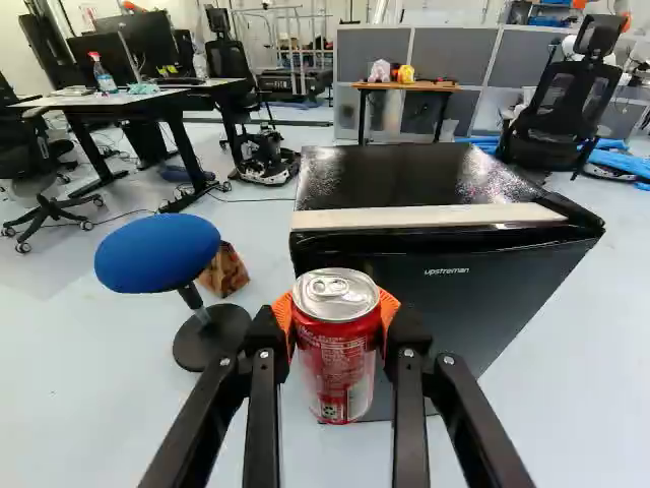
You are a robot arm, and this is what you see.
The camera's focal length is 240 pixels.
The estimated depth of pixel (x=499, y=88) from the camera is 102.3 inches.
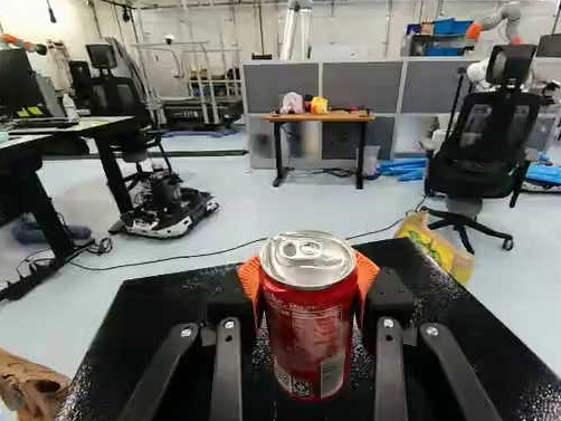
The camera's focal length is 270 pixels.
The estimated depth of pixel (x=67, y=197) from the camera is 114.8 inches.
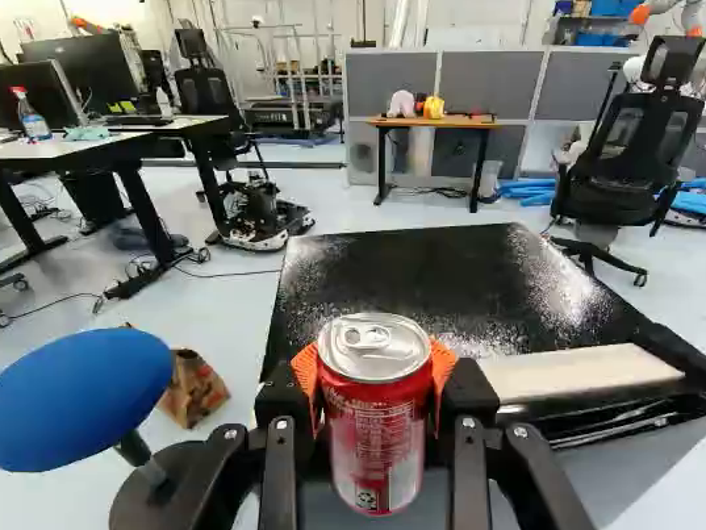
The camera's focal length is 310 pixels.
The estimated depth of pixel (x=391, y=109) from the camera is 108.0 inches.
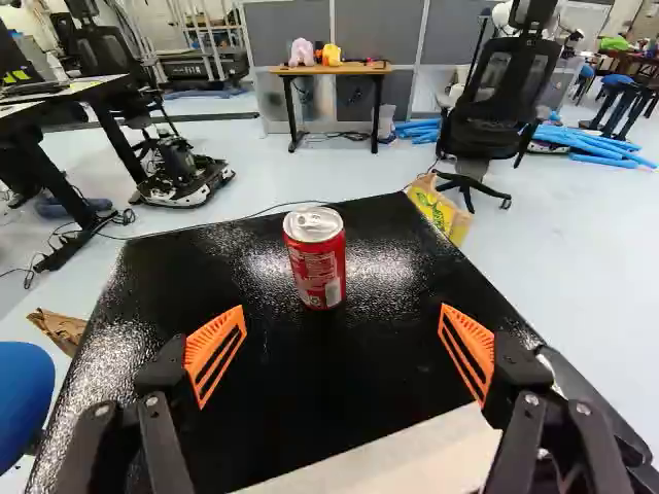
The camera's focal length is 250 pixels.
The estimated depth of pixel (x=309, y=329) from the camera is 10.5 inches.
